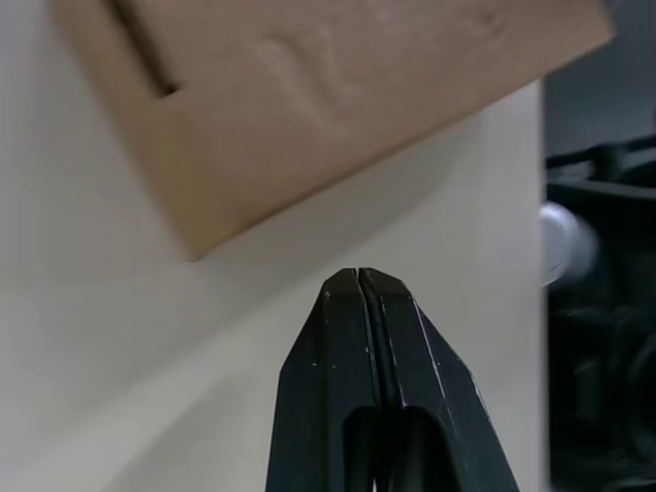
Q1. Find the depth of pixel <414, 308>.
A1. About 2.9 in

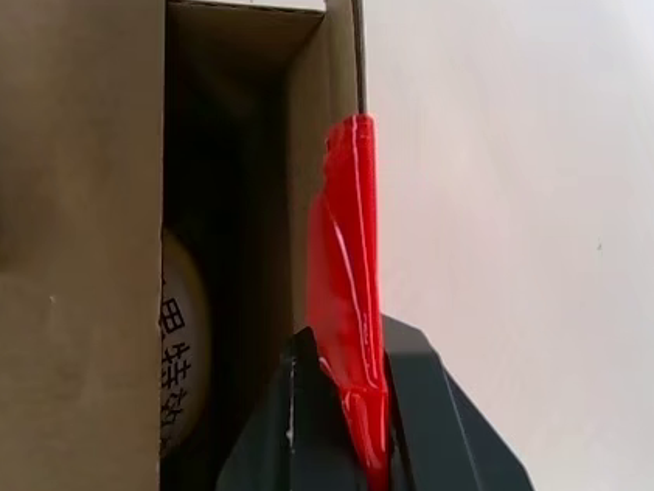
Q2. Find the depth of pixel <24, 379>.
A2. About 3.9 in

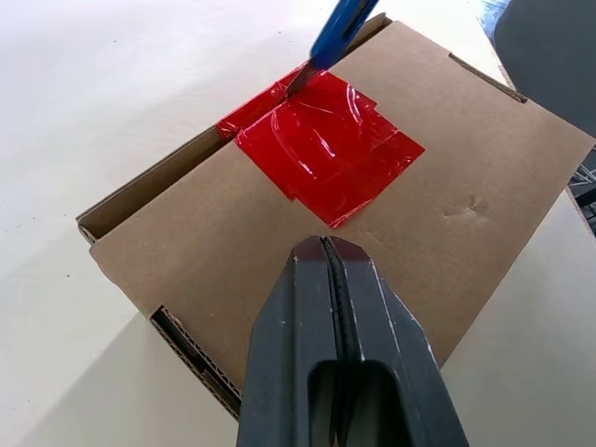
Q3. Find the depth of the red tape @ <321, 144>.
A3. About 4.9 in

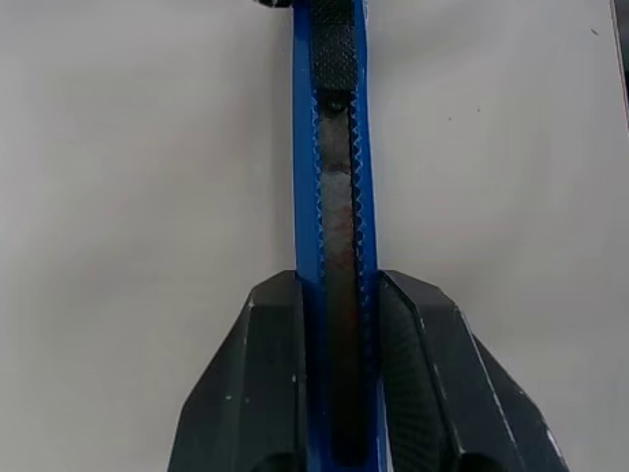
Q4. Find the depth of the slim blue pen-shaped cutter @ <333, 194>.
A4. About 3.8 in

